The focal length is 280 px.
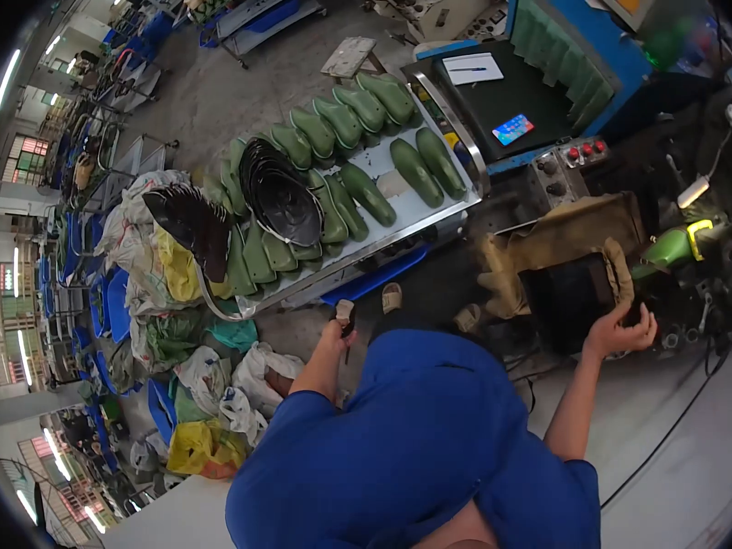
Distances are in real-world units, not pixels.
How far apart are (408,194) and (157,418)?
10.015 ft

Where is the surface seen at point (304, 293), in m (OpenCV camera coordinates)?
(-0.270, 0.085, 1.213)

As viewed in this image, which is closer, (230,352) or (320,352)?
(320,352)

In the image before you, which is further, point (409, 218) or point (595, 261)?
point (409, 218)

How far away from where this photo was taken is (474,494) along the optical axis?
0.577 ft

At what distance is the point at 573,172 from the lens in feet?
2.12

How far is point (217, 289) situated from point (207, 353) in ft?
1.92

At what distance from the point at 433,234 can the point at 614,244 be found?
2.343 ft

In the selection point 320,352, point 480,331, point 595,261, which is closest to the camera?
point 595,261

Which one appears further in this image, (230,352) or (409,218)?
(230,352)

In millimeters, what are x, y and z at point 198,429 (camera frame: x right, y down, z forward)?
(-1075, 966, 1346)

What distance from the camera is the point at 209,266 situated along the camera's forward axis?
2.620 ft

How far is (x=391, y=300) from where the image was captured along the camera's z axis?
153.5 cm

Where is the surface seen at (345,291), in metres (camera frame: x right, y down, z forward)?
(-0.097, 0.080, 1.311)

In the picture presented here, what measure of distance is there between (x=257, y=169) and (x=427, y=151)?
484 mm

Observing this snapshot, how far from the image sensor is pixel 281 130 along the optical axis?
81.1 centimetres

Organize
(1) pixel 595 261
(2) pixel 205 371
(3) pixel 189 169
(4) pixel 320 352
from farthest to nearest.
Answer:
(3) pixel 189 169 > (2) pixel 205 371 > (4) pixel 320 352 > (1) pixel 595 261

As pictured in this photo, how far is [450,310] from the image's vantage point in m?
1.53

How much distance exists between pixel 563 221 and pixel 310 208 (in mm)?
711

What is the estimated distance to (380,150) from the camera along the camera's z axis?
84.2 centimetres

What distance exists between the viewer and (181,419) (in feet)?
5.41

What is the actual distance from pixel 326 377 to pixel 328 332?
0.16m

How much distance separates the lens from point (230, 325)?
1.71 m
